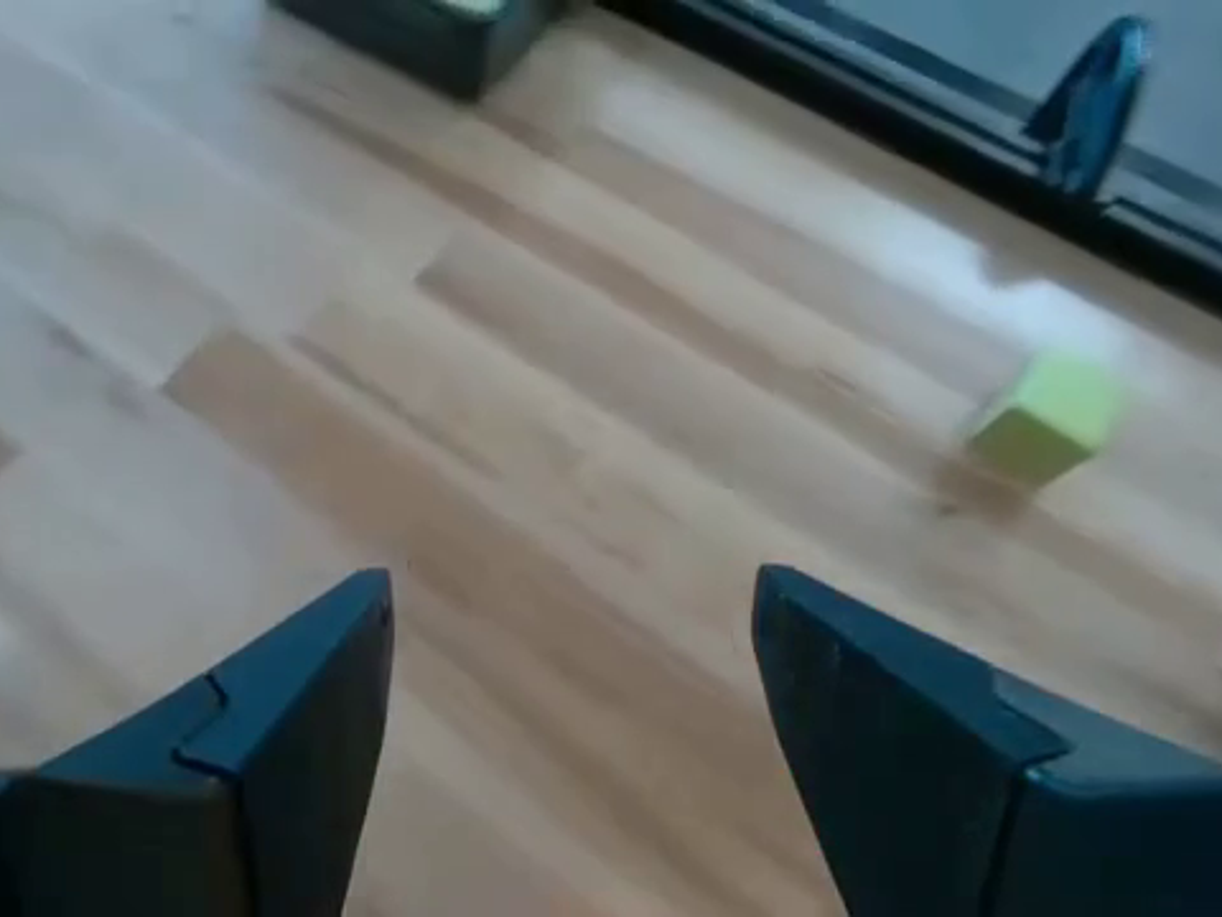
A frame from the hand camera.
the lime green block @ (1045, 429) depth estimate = 10.8 in
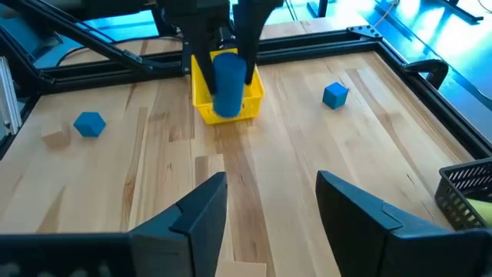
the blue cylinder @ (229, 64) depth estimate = 8.7 in
